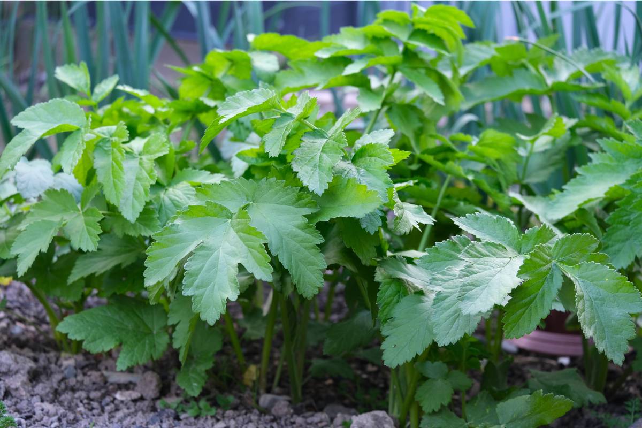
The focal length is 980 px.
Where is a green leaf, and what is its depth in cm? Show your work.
Location: (279, 224)
Edges: (235, 180), (322, 285)
Span in the image = sqrt((322 - 235)^2 + (285 - 180)^2) = 136 px
Real span ≈ 12.4 cm
Distance from the camera = focal length * real span / span in the image = 980 * 12.4 / 136 = 89.4 cm
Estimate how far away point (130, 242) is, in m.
1.03
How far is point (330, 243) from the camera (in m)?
0.94
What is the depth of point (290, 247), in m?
0.88
